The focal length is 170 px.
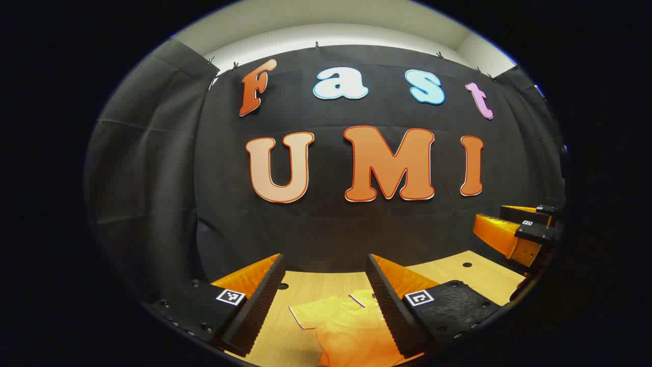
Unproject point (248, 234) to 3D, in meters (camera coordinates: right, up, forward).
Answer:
(-0.315, -0.227, 0.586)

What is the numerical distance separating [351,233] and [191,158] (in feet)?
2.552

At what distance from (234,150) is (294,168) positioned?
0.286 meters

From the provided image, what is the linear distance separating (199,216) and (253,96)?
66.2cm

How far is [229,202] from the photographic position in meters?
0.579

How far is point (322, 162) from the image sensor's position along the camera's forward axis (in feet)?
1.917

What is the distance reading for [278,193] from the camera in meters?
0.583

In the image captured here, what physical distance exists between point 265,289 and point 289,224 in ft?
1.729

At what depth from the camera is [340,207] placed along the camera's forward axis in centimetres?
58.8

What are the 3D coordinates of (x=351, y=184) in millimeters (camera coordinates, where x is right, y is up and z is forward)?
(93, 4, 582)

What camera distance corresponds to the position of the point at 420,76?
1.692 feet

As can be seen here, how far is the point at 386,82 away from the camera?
1.815ft

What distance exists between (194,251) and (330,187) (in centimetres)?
68.4

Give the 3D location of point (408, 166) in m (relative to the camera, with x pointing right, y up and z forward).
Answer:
(0.310, 0.080, 0.553)

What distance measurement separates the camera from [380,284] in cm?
9.4

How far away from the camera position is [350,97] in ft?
1.886

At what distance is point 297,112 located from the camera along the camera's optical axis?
0.588 metres

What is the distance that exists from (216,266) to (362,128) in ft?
2.997
